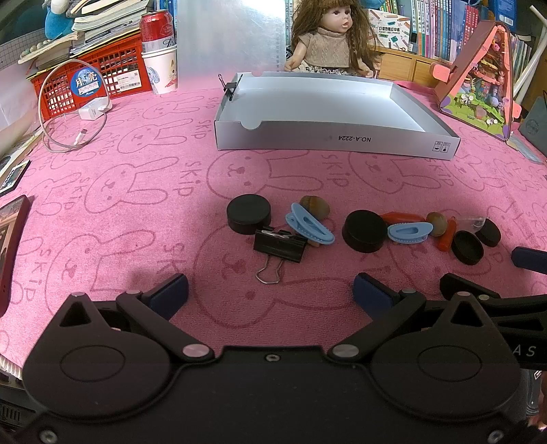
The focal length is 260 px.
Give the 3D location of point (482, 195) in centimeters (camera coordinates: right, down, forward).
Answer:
(25.2, -2.3, 22.9)

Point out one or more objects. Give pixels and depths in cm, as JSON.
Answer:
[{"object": "binder clip", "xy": [280, 245], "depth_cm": 16.8}, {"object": "blue clip", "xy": [309, 227], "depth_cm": 17.9}, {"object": "black puck", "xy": [249, 219], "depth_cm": 18.5}, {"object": "brown nut", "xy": [315, 206], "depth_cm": 19.1}, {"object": "tabletop", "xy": [119, 163], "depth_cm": 26.3}, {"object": "orange stick", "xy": [399, 216], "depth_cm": 18.9}]

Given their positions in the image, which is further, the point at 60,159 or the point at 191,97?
the point at 191,97

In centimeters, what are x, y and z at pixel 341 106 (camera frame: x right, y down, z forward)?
(10.9, -17.3, 36.9)

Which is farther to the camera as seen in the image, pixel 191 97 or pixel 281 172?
pixel 191 97

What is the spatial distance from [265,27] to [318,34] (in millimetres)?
107

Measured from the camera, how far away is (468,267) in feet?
0.536

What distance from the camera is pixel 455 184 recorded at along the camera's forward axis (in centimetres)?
24.1

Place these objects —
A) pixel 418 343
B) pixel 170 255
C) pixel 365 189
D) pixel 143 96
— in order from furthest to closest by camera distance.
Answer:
pixel 143 96 → pixel 365 189 → pixel 170 255 → pixel 418 343

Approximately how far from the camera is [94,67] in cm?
42.1

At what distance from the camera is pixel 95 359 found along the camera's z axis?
4.6cm

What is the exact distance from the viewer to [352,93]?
417 mm

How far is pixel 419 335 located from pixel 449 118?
0.519 m

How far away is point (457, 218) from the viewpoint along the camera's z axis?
0.660ft

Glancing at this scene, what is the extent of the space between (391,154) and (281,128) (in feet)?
0.439

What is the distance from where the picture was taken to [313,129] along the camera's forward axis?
0.252 meters

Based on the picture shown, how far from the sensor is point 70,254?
0.553 feet

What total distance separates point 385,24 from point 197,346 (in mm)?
686
